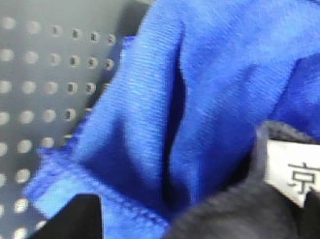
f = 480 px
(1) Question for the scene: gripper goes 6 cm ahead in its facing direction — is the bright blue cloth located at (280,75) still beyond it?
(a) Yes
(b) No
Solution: (b) No
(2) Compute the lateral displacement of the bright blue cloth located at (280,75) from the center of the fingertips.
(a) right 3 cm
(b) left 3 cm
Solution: (a) right 3 cm
